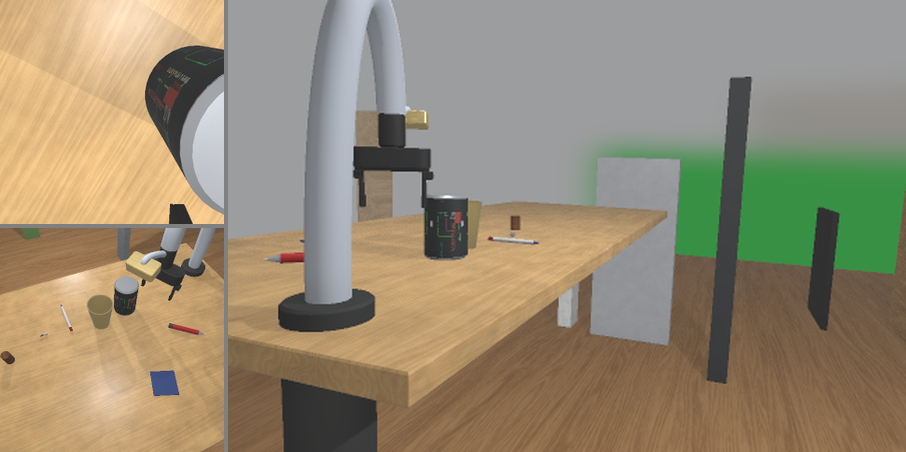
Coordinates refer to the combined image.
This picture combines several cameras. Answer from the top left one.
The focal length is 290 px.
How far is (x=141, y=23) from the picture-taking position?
215 mm

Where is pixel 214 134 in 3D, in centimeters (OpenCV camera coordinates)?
(4.2, 0.9, 12.3)

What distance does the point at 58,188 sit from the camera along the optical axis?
0.25m

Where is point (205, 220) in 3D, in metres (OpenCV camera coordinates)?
(0.081, 0.094, 0.264)

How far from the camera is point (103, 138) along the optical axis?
0.24 metres

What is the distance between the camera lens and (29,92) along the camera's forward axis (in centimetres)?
22.7

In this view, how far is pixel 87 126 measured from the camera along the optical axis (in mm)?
236

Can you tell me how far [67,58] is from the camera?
22.0 cm

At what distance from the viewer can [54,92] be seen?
8.94 inches

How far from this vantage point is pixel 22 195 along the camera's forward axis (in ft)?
0.82

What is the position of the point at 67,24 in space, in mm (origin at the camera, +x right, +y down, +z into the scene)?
(-33, -65, 213)

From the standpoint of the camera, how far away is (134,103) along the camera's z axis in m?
0.23
